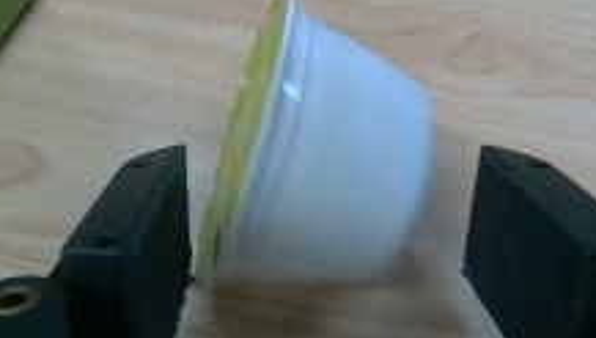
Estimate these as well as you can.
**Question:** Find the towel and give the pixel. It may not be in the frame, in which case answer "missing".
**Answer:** missing

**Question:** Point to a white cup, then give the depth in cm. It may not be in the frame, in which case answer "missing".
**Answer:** (x=336, y=174), 8.6 centimeters

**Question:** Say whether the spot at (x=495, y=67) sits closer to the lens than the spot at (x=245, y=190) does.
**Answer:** No.

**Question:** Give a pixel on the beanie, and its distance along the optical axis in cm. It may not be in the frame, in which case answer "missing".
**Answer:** missing

